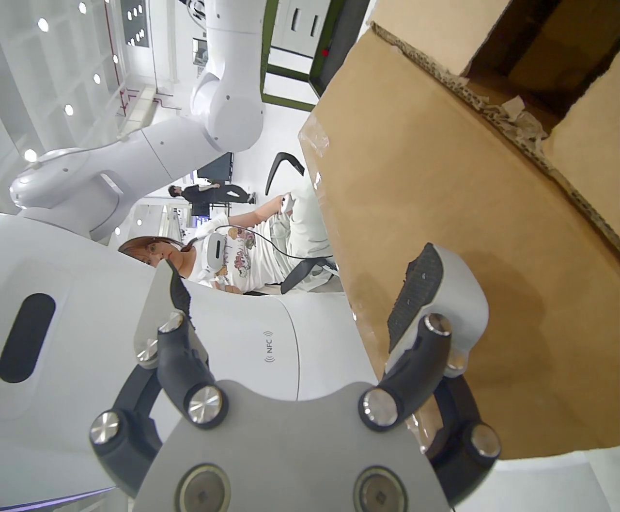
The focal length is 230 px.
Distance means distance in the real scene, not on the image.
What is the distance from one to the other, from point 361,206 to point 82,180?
385 mm

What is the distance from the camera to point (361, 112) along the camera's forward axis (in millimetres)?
202

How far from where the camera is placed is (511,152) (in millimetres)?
99

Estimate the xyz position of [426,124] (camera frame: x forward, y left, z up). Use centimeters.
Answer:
(14.2, -7.9, 7.8)

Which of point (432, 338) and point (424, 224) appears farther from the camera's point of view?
point (424, 224)

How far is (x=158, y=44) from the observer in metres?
4.564

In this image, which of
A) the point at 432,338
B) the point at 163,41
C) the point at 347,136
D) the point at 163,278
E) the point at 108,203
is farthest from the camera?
the point at 163,41

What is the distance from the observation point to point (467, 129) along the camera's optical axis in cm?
11.7

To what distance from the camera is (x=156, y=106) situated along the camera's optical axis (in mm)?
5361

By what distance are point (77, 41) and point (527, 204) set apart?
7.109 metres

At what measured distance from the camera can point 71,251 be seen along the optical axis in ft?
0.739

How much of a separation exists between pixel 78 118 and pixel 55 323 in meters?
6.855

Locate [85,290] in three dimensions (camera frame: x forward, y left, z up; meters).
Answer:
(0.209, 0.206, -0.041)

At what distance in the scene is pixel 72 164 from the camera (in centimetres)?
30.1

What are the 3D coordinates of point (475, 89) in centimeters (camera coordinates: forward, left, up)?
(12.3, -10.0, 9.1)

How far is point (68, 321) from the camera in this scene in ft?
0.608

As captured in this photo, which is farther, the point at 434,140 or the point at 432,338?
the point at 434,140

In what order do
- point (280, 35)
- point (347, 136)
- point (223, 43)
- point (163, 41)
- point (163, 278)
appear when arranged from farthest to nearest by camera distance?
1. point (163, 41)
2. point (280, 35)
3. point (223, 43)
4. point (347, 136)
5. point (163, 278)

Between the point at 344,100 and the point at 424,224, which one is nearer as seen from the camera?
the point at 424,224

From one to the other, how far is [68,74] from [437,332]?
6879 mm

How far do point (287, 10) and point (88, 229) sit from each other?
6.106 feet

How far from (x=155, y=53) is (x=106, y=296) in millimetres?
6882

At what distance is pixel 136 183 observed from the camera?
1.166 feet
